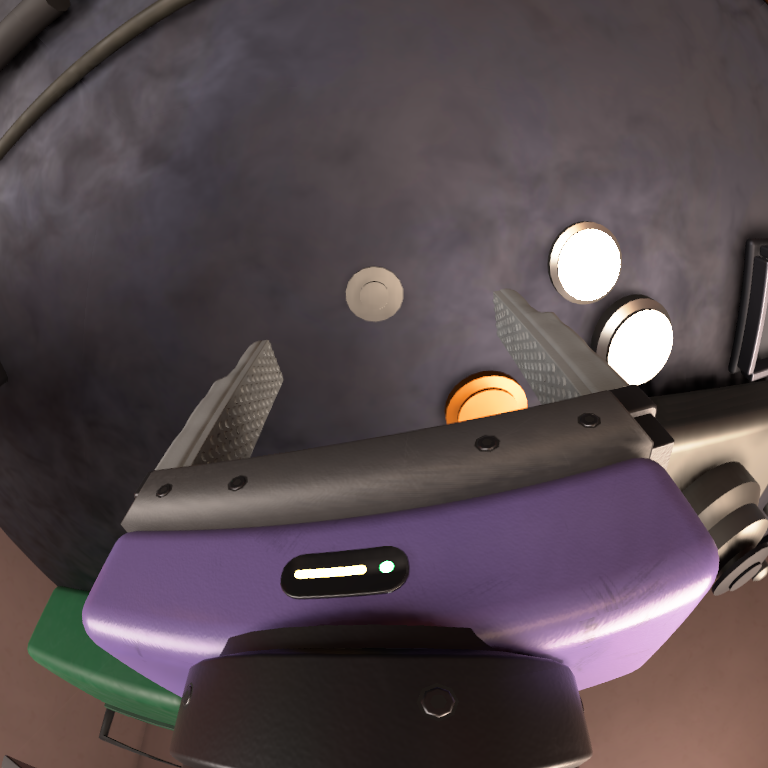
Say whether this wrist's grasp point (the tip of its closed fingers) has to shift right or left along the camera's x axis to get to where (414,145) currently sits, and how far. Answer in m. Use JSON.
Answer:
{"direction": "right", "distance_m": 0.022}

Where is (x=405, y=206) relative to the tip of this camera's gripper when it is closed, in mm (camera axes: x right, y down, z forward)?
(16, -104, 72)

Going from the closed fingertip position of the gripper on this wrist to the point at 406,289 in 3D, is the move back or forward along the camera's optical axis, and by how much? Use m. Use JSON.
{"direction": "forward", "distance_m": 0.104}

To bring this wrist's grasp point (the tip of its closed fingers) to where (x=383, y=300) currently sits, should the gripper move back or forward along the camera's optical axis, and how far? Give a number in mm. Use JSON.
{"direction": "forward", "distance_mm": 102}

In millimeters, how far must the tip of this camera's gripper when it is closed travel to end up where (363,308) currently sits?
114

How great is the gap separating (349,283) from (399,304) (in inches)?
1.64

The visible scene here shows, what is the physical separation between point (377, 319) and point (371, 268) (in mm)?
41

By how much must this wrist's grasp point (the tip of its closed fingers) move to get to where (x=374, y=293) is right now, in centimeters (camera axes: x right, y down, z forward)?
(-0.7, -4.5, 9.9)

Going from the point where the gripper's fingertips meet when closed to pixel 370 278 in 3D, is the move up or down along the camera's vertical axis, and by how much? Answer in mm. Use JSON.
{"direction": "up", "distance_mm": 56}

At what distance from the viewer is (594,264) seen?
0.871ft

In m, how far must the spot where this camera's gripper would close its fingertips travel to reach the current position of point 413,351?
0.133

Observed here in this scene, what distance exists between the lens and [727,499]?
10.39 inches

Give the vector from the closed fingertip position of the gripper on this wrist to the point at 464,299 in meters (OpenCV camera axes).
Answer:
(0.064, -0.043, 0.108)

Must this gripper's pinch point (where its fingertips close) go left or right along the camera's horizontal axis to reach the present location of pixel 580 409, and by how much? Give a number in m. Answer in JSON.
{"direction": "right", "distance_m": 0.040}

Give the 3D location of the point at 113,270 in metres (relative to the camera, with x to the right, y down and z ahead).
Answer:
(-0.236, -0.099, 0.268)

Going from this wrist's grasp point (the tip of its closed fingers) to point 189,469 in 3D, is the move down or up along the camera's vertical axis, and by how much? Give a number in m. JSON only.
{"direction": "down", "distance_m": 0.043}

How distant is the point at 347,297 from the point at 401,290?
4.1cm

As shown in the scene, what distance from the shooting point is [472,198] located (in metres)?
0.252

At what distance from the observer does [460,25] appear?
18.4cm

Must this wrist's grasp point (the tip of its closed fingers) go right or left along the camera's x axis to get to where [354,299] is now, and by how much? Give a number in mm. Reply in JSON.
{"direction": "left", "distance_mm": 22}
